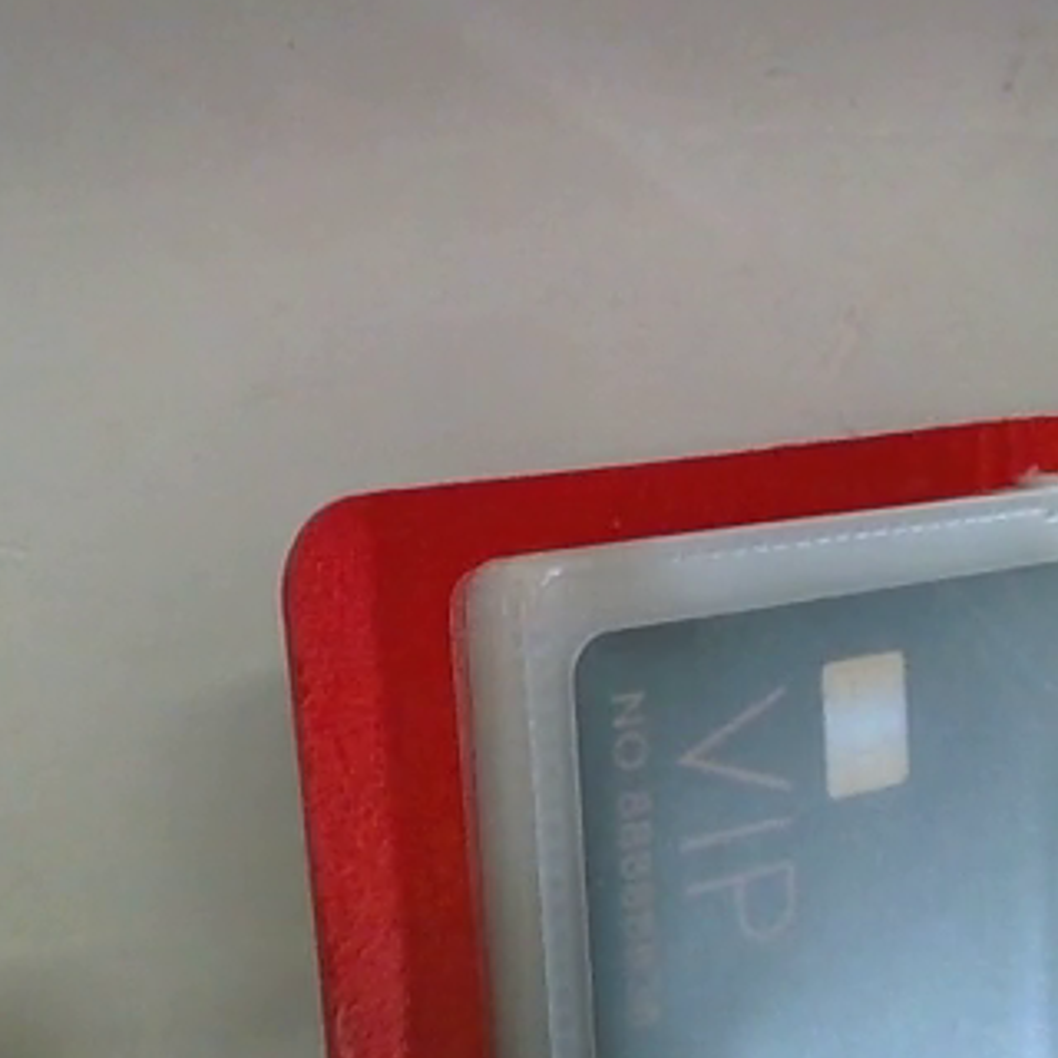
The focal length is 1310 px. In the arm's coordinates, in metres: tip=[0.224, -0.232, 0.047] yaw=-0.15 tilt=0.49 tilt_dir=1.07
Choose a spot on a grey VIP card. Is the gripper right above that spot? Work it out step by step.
Grey VIP card: pixel (851, 950)
Spot straight below the gripper: (587, 941)
Error right in the image ≈ 0.022 m
Error up in the image ≈ -0.005 m
Image right, in the arm's axes = (cos(yaw), sin(yaw)) = (cos(-0.15), sin(-0.15)) = (0.989, -0.149)
Image up, in the arm's axes = (-sin(yaw), cos(yaw)) = (0.149, 0.989)
Move = error right · image right + error up · image up = 0.022 · (0.989, -0.149) + (-0.005) · (0.149, 0.989) = (0.021, -0.008) m
New position = tip + move = (0.224, -0.232) + (0.021, -0.008) = (0.245, -0.240) m
Length of the move = √(0.021² + (-0.008)²) = 0.022 m
Lined up (within 0.02 m)? 0.022 ≥ 0.02, so no
